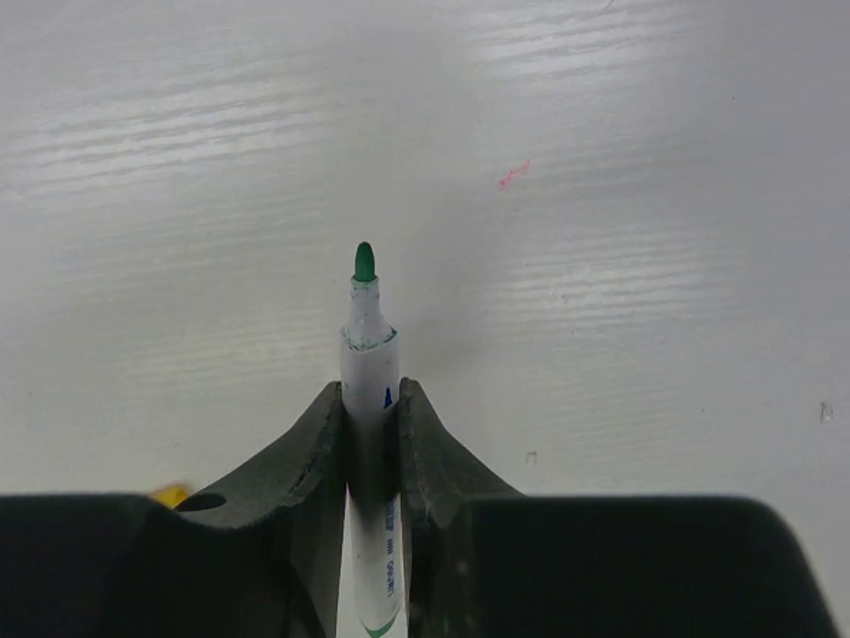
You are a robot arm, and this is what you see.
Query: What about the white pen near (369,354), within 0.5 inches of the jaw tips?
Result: no
